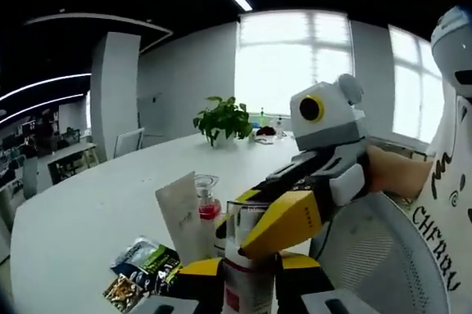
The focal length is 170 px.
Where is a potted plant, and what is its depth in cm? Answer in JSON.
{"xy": [227, 119], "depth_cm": 100.4}
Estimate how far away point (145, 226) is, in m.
0.362
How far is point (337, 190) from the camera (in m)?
0.092
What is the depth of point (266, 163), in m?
0.829
